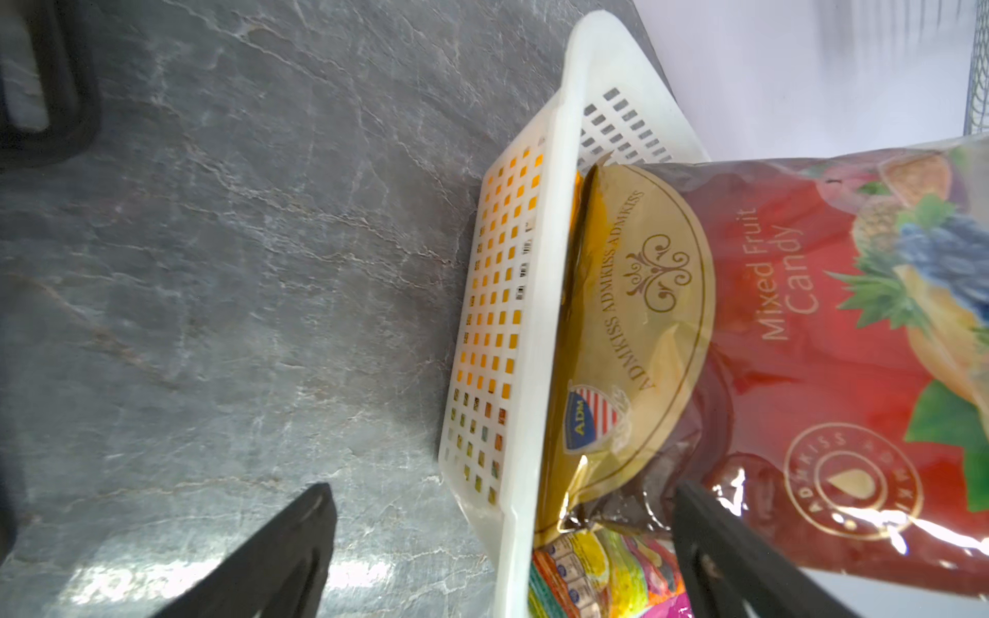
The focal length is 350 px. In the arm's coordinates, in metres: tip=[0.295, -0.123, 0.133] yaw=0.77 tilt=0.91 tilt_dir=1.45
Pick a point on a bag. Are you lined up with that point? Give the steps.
Bag: pixel (748, 332)
Where the gripper would land if it went straight down: (336, 419)
Offset right in the image ≈ 0.086 m
Offset up in the image ≈ 0.042 m
Image right, in the arm's axes = (cos(yaw), sin(yaw)) = (cos(0.77), sin(0.77)) = (0.718, 0.696)
Image up, in the arm's axes = (-sin(yaw), cos(yaw)) = (-0.696, 0.718)
Move = offset right × image right + offset up × image up = 0.086 × (0.718, 0.696) + 0.042 × (-0.696, 0.718) = (0.033, 0.090) m
Goal = tip + move = (0.295, -0.123) + (0.033, 0.090) = (0.328, -0.033) m
Distance to move = √(0.033² + 0.090²) = 0.096 m
Lined up (within 0.02 m)? 0.096 ≥ 0.02, so no
